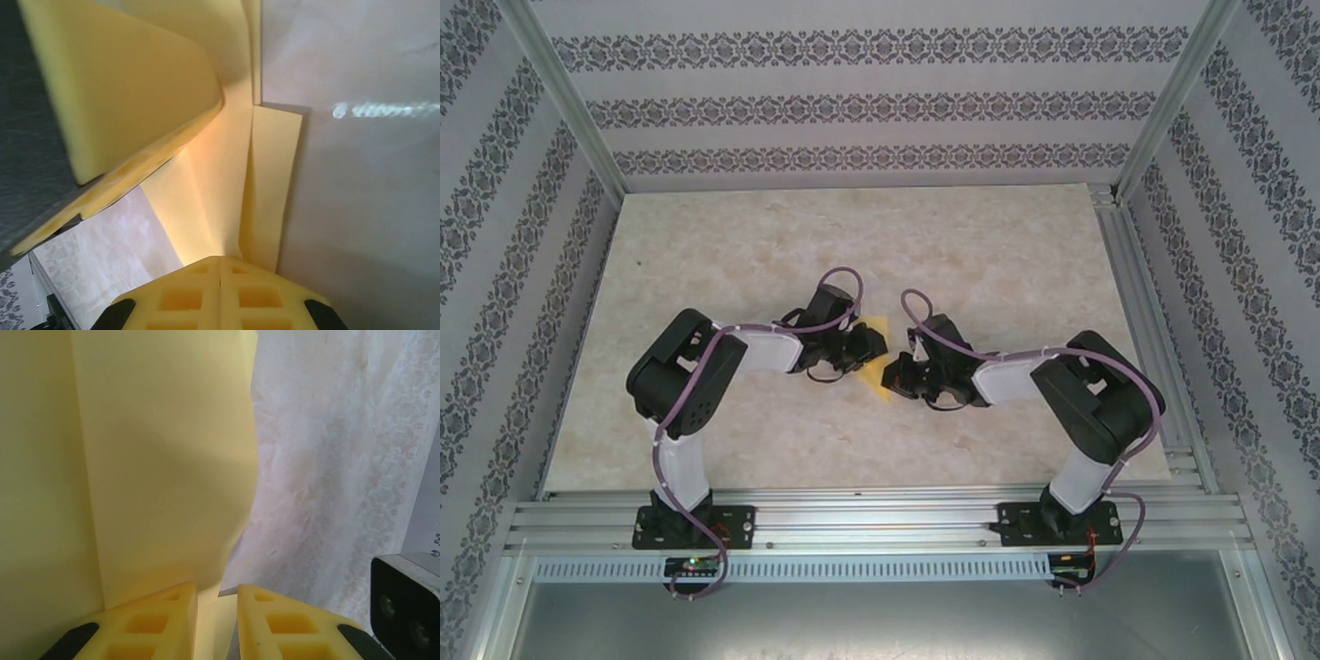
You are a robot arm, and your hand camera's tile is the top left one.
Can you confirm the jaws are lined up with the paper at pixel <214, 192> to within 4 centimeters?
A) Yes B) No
A)
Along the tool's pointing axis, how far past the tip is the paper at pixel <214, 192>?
1.4 centimeters
